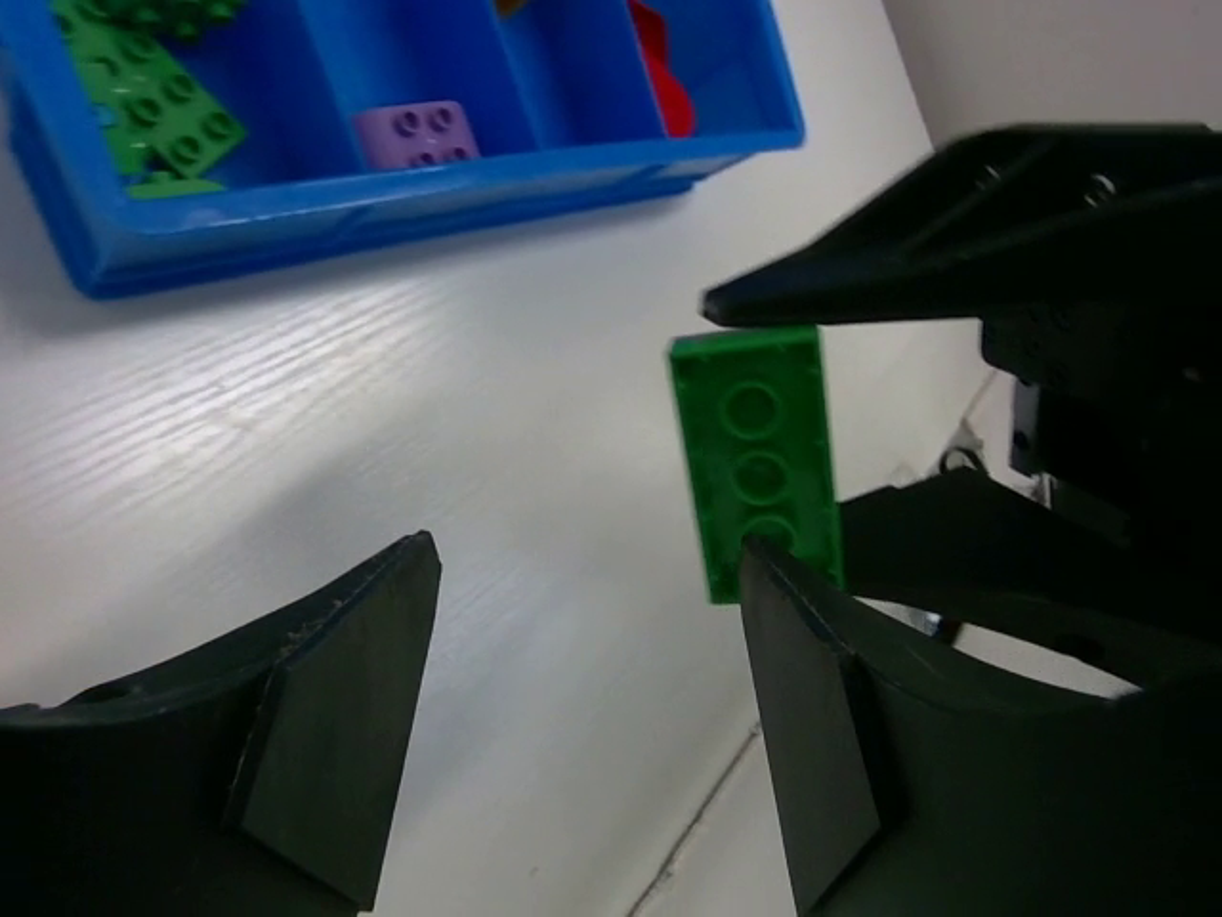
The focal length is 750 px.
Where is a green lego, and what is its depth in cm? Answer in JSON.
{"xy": [749, 386], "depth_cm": 15.5}
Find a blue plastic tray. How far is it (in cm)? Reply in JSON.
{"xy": [548, 81], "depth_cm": 39.2}
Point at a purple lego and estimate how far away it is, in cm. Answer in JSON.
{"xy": [426, 134], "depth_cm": 29.6}
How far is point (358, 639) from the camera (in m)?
0.106
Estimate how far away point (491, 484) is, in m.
0.348
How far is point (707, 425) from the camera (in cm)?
16.1
